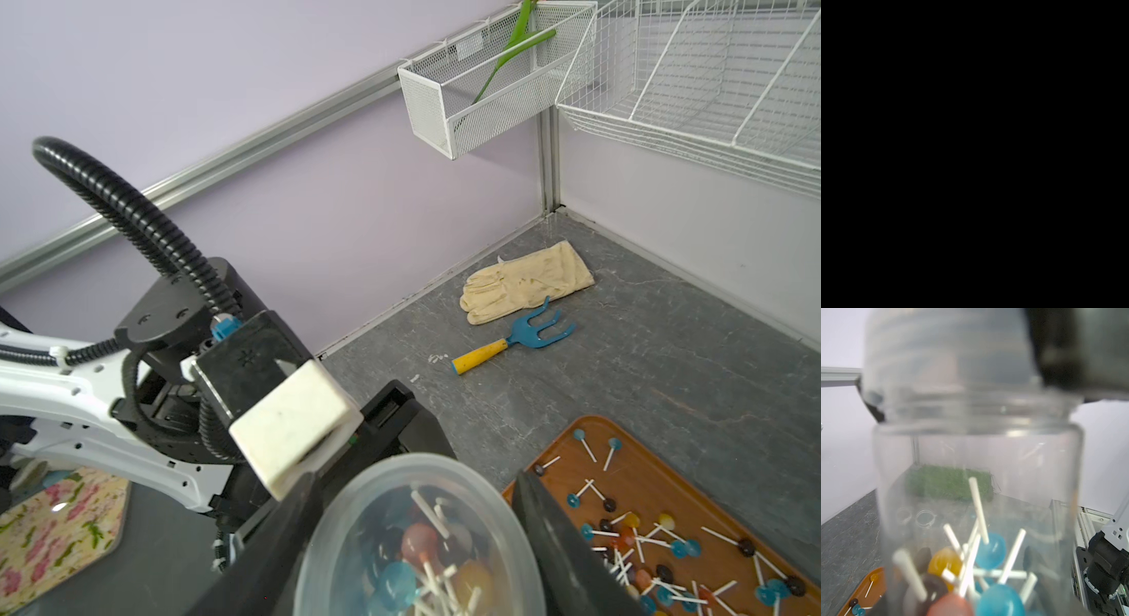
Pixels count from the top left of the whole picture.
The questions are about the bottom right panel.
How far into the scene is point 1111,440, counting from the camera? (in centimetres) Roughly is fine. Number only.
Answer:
61
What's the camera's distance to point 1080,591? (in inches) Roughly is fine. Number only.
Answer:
17
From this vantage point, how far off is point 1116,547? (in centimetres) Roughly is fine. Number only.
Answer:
35
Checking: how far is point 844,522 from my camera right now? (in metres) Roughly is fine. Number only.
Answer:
0.52
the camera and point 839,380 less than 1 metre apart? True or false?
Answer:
True.
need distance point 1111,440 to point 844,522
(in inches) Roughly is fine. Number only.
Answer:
36
